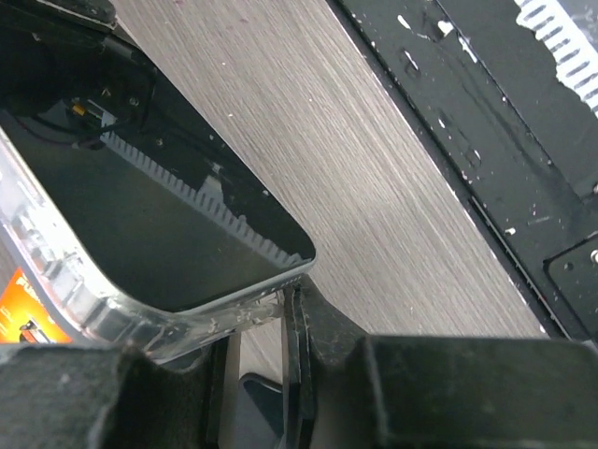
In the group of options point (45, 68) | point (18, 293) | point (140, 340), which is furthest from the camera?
point (18, 293)

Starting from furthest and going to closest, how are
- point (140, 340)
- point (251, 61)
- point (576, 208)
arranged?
point (251, 61) → point (576, 208) → point (140, 340)

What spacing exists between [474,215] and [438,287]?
68 millimetres

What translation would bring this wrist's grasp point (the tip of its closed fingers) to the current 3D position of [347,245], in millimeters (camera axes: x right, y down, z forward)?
(55, 0, 221)

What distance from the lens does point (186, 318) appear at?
0.065m

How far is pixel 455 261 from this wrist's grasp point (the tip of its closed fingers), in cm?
25.0

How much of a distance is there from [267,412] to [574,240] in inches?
11.94

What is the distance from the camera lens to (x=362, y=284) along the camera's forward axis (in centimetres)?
36.9

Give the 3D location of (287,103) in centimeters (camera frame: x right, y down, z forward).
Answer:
(-1.1, -11.2, 37.3)

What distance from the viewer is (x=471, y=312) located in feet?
1.153

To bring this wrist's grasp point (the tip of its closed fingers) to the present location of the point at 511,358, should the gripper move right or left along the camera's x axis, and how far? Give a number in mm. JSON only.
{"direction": "right", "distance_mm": 31}

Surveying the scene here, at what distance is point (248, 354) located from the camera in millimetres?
394

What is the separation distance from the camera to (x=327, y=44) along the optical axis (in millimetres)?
363

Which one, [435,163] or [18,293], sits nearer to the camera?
[435,163]

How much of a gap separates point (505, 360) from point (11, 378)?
0.134ft

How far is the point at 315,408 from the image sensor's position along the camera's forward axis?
5.4 cm

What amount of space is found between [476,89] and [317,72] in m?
0.134

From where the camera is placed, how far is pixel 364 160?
362 millimetres

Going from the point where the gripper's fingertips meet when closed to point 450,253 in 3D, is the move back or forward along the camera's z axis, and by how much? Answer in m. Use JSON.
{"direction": "forward", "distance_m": 0.204}

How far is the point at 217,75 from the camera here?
385 mm

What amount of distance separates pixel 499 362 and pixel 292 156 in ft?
1.143

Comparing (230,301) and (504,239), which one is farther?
(504,239)

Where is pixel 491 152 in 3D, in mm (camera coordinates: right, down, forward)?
(157, -59, 340)

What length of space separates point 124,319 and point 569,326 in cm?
37.4

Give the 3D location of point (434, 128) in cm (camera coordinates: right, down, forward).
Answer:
(11.4, -8.1, 34.8)

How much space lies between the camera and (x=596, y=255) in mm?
323
